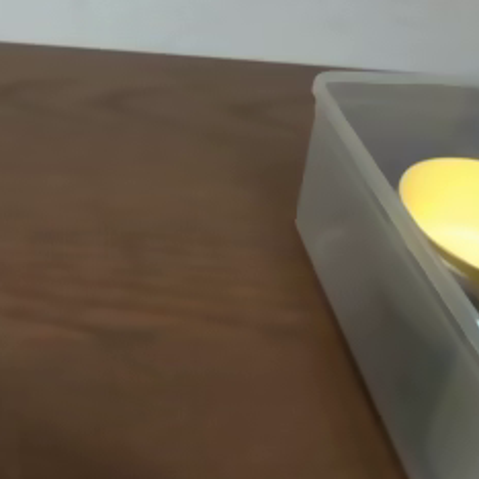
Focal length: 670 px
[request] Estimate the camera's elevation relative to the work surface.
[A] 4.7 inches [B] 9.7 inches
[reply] B
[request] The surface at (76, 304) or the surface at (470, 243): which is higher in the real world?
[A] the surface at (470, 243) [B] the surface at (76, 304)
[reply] A
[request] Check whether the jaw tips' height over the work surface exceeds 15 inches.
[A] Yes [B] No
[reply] B
